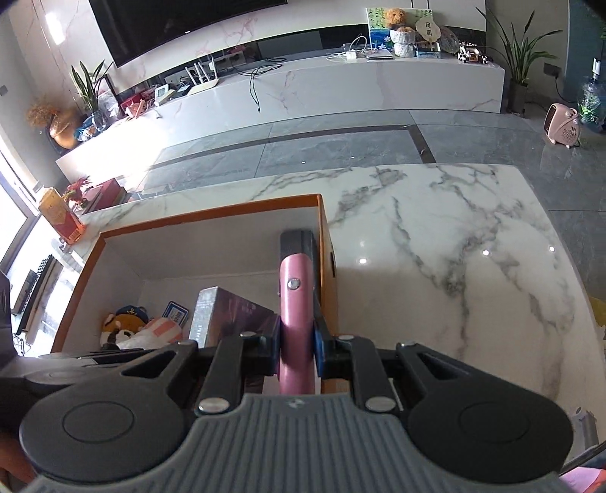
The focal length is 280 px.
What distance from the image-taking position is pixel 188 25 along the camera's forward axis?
3.848 feet

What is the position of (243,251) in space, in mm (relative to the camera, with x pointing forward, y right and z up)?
(323, -62, 4)

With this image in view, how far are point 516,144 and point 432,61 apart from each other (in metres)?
0.627

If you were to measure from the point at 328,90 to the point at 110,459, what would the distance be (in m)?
1.661

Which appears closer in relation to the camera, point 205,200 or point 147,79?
point 205,200

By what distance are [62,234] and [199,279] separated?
1.500 feet

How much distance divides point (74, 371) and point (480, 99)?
191.6 centimetres

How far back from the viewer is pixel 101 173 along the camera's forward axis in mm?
1897

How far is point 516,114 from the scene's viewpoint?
124.5 centimetres

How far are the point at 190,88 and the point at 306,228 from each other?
5.801 ft

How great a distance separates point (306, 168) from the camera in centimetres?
120.5

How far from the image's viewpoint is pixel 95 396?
49 millimetres

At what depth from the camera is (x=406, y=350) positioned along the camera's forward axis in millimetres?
85

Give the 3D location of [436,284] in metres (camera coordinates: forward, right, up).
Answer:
(0.302, 0.160, -0.034)

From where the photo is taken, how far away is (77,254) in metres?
0.508

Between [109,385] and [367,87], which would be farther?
[367,87]

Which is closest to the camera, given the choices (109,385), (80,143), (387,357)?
(109,385)

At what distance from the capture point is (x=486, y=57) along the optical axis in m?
1.060

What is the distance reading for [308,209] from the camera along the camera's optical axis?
26.9 cm

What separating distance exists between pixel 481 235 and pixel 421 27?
5.090 feet

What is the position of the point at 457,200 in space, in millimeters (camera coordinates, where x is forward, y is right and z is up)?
(373, 239, 82)

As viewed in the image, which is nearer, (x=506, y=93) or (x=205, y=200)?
(x=205, y=200)

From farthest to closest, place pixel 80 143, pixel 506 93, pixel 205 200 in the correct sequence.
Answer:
pixel 80 143 > pixel 506 93 > pixel 205 200
